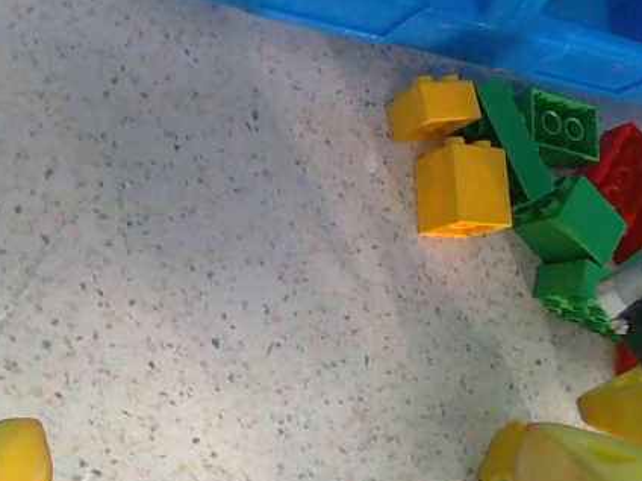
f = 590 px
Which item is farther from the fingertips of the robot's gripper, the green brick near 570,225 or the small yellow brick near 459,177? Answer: The green brick.
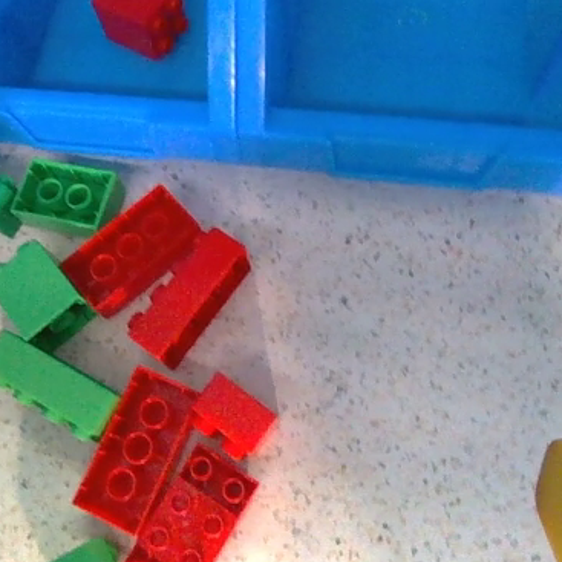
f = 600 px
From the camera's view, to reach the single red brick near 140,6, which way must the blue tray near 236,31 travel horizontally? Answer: Left.
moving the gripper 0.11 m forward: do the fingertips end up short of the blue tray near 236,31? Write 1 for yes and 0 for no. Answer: 1
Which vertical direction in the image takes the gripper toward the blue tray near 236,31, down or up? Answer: Up.
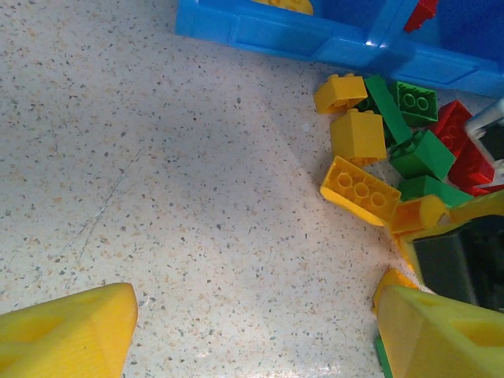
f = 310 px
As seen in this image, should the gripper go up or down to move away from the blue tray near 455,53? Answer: Down.
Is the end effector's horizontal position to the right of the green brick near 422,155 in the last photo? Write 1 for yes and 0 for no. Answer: 0
